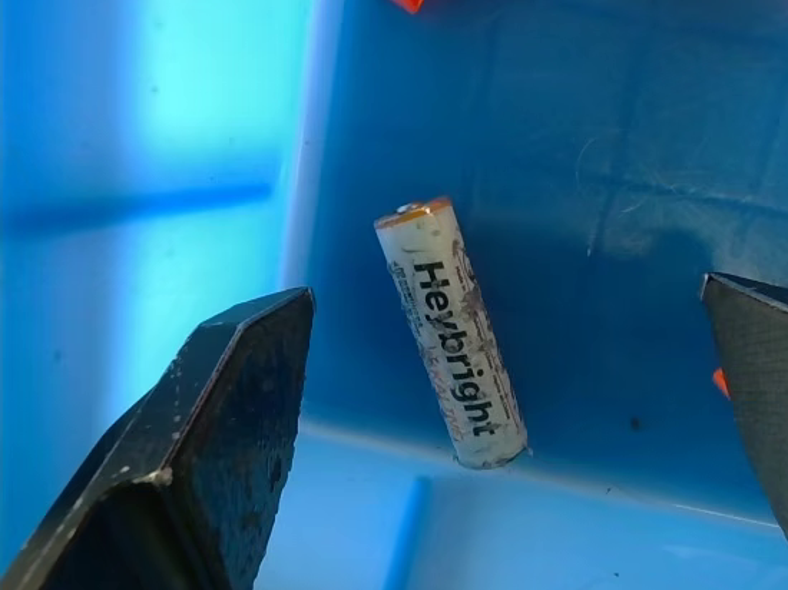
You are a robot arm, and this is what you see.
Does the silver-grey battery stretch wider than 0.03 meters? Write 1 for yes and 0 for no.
0

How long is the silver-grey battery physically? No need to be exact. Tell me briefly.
Approximately 0.05 meters.

